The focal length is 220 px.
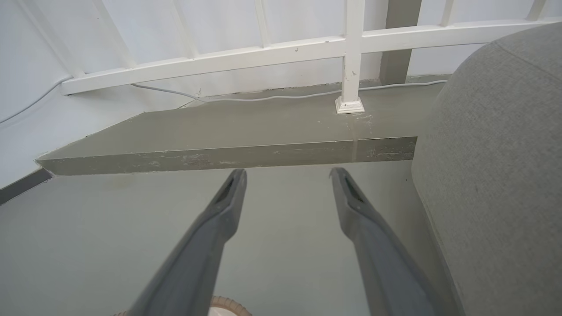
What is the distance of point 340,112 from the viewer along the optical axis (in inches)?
23.18

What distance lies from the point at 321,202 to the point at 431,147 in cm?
24.3

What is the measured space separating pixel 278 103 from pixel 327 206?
0.379 meters

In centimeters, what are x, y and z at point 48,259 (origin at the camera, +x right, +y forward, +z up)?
(-54.4, 47.3, -23.9)

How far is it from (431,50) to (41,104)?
3.989ft

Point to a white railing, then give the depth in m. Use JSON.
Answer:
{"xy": [351, 52], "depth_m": 0.499}

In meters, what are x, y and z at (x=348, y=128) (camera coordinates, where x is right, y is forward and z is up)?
(0.169, 0.533, 0.072)

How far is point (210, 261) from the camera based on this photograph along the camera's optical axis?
0.069m

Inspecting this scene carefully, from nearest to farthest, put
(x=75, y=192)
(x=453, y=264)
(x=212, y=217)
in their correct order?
(x=212, y=217), (x=453, y=264), (x=75, y=192)

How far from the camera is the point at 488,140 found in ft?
0.627

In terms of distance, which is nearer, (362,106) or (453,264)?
(453,264)

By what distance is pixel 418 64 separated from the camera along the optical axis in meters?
0.685

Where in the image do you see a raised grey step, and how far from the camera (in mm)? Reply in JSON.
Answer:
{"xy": [228, 132], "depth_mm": 610}

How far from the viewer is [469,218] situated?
210 millimetres

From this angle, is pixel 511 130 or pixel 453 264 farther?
pixel 453 264

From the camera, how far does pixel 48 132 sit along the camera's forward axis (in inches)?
26.07

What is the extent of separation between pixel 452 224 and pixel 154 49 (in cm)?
96.1

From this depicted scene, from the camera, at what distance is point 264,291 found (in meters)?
0.360

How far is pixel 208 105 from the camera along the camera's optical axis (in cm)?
76.3
